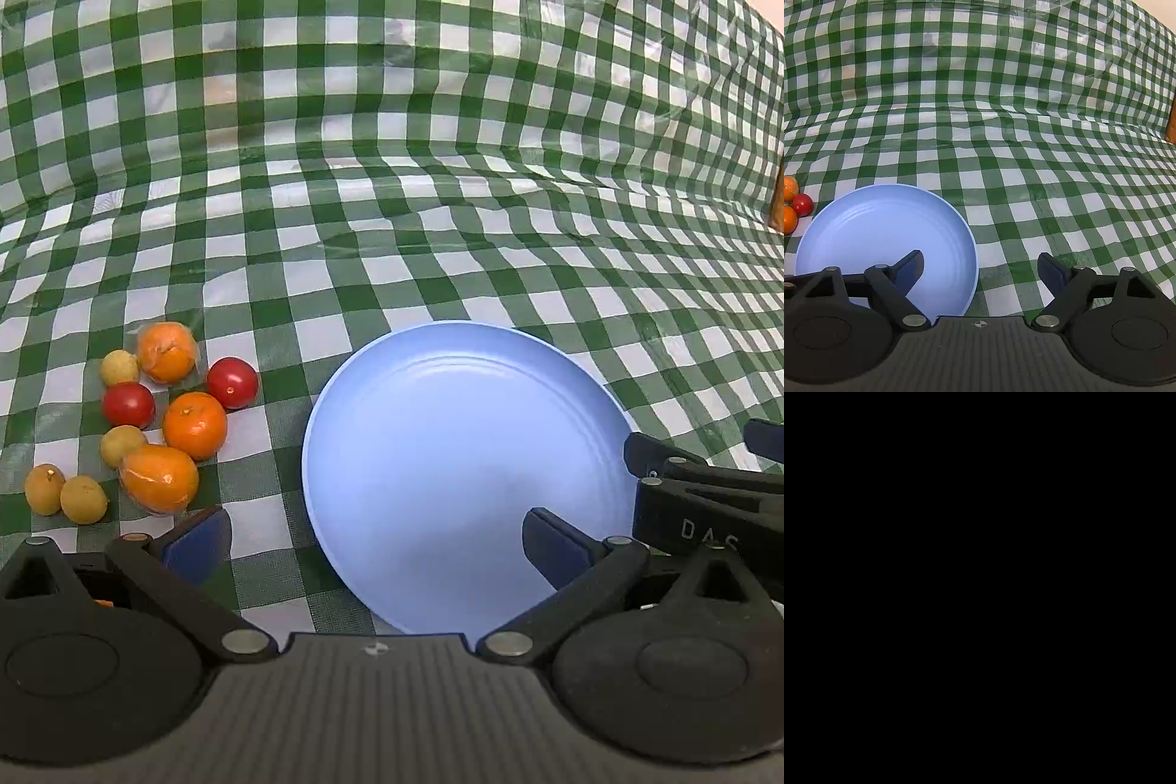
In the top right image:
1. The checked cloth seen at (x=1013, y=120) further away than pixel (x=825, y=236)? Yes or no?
Yes.
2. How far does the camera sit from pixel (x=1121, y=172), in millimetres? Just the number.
408
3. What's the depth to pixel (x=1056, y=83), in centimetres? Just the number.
48.8
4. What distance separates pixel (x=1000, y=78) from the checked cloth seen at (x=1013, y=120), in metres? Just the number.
0.132
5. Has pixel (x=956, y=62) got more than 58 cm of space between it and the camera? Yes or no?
No.
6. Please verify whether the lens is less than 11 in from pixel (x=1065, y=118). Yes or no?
No.
